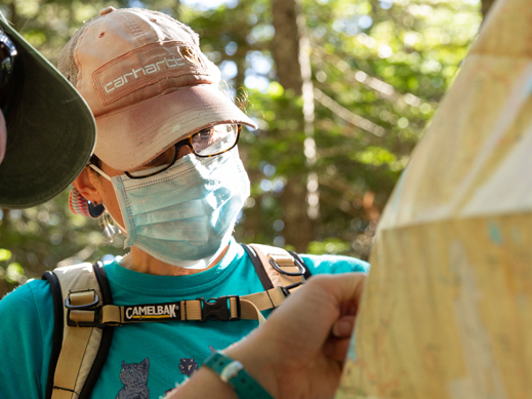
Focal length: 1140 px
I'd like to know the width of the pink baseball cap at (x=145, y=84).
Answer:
To fit around the pink baseball cap at (x=145, y=84), the fingers should spread 19.8 centimeters.
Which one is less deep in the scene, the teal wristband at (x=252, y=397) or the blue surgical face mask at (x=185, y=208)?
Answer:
Between the blue surgical face mask at (x=185, y=208) and the teal wristband at (x=252, y=397), the nearer to the camera turns out to be the teal wristband.
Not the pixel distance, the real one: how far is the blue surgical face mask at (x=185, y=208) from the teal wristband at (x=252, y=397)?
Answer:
Straight-line distance, the blue surgical face mask at (x=185, y=208) to the teal wristband at (x=252, y=397): 43.3 centimeters.
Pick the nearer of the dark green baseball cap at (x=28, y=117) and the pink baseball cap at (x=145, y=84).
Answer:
Between the dark green baseball cap at (x=28, y=117) and the pink baseball cap at (x=145, y=84), the one more in the foreground is the dark green baseball cap.
